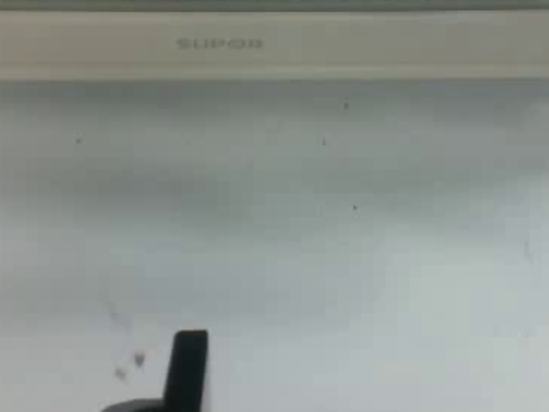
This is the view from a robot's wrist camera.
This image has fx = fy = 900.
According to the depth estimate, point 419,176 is 504 mm from the camera.
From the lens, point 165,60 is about 478 mm away.
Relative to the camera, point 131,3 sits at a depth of 442 mm.
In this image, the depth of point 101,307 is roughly 460 mm.
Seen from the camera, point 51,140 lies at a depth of 500 mm.
